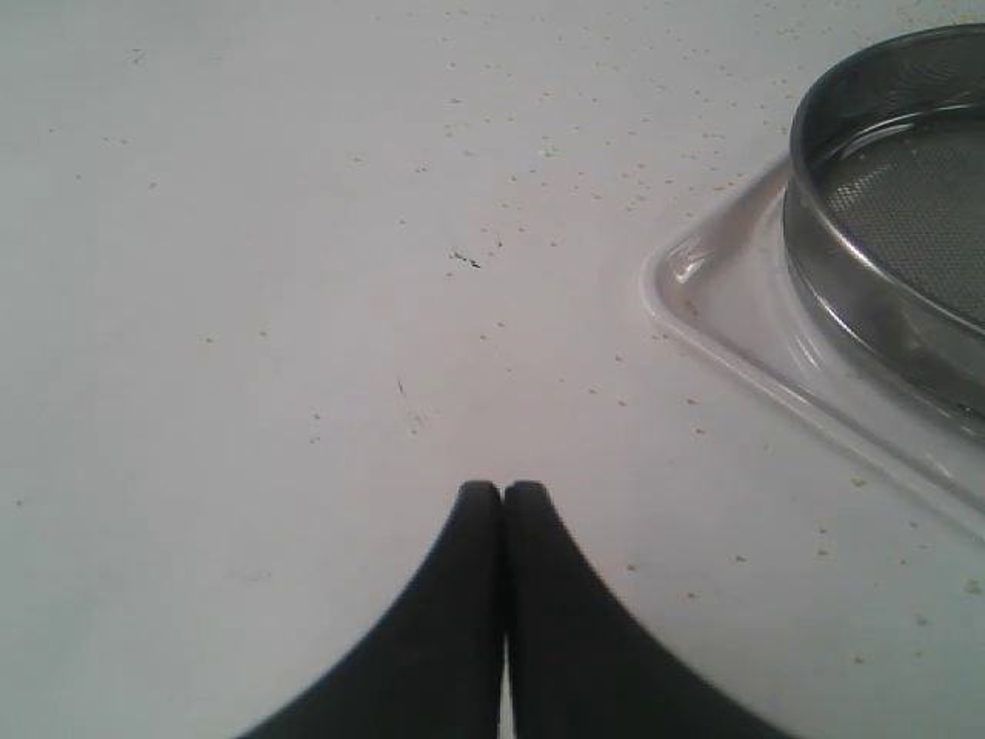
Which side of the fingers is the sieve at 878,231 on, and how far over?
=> right by 15.6 cm
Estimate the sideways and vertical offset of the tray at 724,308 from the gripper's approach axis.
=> right by 8.9 cm and down by 2.1 cm
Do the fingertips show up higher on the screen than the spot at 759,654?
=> yes
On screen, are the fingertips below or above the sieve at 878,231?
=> below
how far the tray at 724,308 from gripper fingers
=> 20.0 cm
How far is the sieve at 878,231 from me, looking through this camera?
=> 31.0 cm
